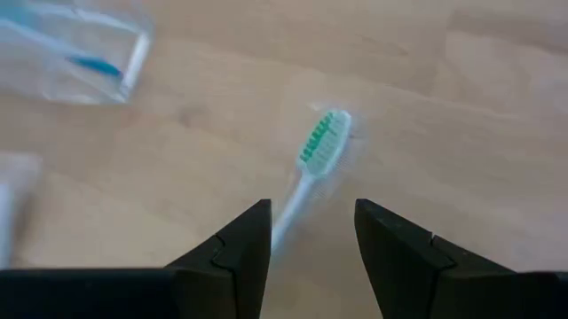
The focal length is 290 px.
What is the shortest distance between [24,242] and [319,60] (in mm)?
185

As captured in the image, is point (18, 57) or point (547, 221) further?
point (18, 57)

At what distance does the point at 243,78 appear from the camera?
0.495ft

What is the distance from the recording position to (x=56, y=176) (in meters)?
0.16

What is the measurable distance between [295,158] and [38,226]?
0.476 ft

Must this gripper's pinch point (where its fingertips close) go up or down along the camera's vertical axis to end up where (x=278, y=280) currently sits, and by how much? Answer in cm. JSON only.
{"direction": "down", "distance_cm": 3.3}

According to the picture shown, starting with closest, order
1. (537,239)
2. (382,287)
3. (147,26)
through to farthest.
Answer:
(382,287)
(537,239)
(147,26)

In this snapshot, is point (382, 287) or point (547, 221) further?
point (547, 221)

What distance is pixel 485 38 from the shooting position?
0.13 meters

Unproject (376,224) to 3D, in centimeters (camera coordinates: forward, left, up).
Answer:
(8.6, -2.7, -1.9)

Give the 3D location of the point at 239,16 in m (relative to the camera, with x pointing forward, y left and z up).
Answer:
(0.161, 0.026, 0.081)

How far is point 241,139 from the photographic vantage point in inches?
5.62

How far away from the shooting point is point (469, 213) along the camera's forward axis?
11.5cm

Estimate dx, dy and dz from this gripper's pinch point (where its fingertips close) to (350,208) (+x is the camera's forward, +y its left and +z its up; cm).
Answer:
(1.6, -1.8, -0.2)

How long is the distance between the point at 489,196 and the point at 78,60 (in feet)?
0.77

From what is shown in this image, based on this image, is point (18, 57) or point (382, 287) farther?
point (18, 57)

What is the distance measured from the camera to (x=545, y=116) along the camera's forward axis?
11.8 cm

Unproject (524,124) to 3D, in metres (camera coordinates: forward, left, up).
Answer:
(0.119, -0.100, 0.015)

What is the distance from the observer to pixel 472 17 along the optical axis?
0.439 feet

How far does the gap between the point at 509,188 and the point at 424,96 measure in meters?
0.05

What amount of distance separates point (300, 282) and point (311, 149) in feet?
0.19

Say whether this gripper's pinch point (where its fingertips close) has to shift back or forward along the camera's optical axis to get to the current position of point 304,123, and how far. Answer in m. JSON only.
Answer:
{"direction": "forward", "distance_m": 0.029}

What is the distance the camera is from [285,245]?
4.98 inches

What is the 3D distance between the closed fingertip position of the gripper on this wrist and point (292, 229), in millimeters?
23

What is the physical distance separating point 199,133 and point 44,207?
97mm

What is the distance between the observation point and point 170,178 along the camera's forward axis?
5.73 inches

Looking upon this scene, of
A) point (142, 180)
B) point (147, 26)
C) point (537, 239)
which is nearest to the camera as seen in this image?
point (537, 239)
